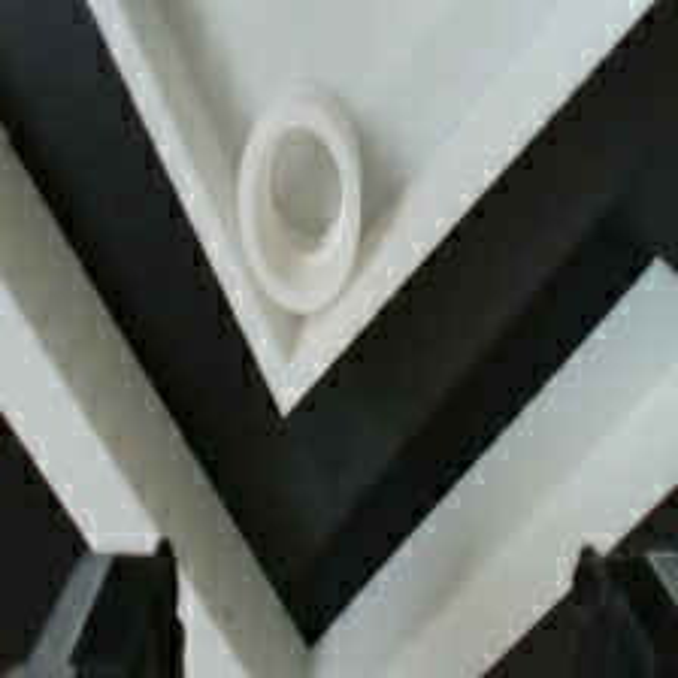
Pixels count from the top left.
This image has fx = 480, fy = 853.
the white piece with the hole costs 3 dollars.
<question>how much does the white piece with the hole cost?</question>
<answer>it costs 3 dollars.</answer>
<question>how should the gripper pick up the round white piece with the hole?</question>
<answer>grip it gently by its sides and lift it straight up so it clears the raised edges.</answer>
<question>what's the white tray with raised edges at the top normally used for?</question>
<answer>keeping small items together</answer>
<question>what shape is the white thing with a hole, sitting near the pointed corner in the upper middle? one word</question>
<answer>ring</answer>
<question>Is the round socket at (304, 207) small enough across to fit a 7 centimetres opening?</question>
<answer>Yes.</answer>
<question>Need depth of the round socket at (304, 207) from the camera. Use centimeters.</question>
<answer>15.5 centimetres.</answer>
